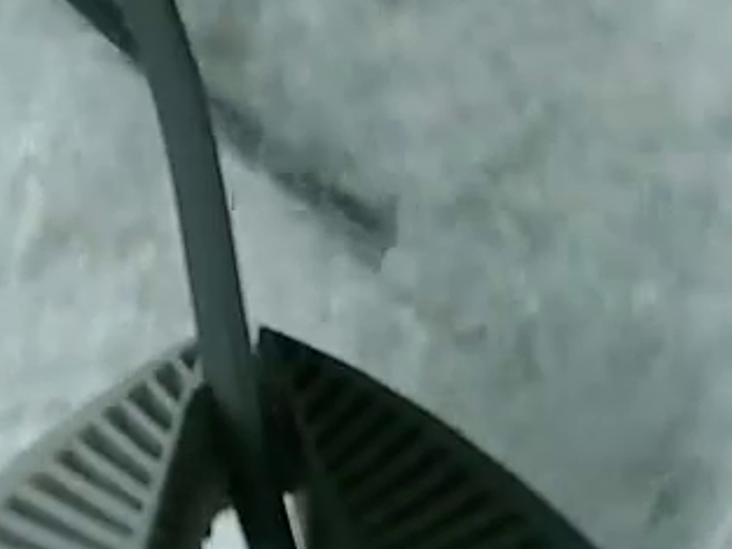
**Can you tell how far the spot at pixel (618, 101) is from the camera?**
6.7 in

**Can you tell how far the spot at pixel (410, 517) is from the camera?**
3.8 in

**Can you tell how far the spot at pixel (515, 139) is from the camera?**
6.8 in

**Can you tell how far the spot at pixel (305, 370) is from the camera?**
4.7 in

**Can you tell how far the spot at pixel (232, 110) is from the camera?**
6.4 in

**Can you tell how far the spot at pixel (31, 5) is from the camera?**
5.9 in

